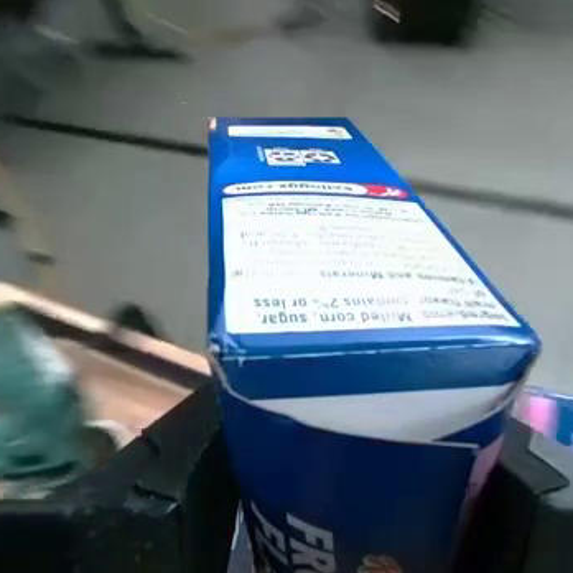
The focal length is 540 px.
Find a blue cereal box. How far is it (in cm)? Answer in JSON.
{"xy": [374, 346], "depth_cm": 5.9}
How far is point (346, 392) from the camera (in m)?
0.060
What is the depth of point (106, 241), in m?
2.104
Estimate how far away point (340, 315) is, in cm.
6.3
